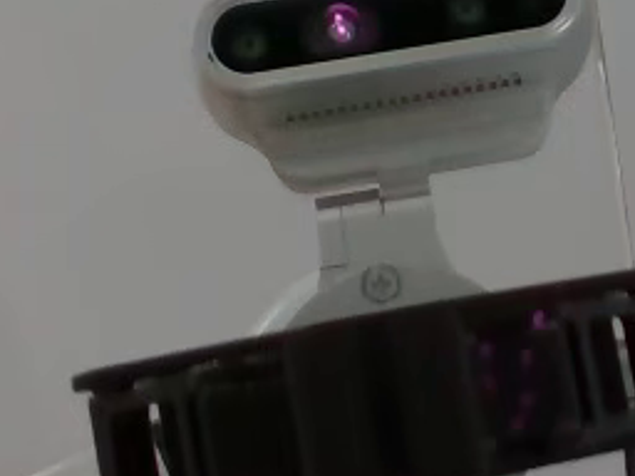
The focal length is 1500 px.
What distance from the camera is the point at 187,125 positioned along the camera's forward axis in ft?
2.624

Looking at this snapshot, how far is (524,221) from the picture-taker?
29.85 inches

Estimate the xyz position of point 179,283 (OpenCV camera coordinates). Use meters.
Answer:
(-0.070, 0.024, 0.795)

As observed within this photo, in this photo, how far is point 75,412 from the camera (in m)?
0.798

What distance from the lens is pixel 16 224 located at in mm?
817

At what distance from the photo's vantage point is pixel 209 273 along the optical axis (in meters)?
0.792

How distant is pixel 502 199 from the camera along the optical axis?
29.97 inches

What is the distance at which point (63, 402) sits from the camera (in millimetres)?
801

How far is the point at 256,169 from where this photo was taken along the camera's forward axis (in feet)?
2.596

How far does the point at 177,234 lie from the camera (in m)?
0.797

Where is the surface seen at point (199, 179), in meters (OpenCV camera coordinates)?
(-0.061, -0.030, 0.796)
